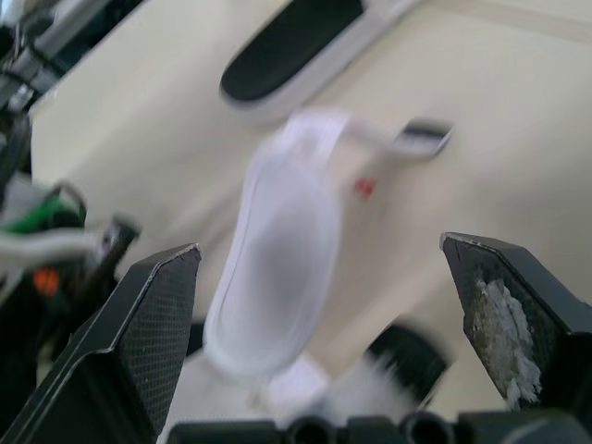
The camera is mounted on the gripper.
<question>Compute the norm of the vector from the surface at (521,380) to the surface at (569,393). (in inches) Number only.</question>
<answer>0.3</answer>
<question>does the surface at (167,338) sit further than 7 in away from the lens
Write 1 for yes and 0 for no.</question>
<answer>0</answer>
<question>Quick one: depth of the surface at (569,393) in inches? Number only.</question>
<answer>2.4</answer>
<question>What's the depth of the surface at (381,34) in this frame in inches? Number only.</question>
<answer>9.4</answer>
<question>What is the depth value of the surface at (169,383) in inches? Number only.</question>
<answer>3.0</answer>
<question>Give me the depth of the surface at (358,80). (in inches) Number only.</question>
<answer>9.1</answer>
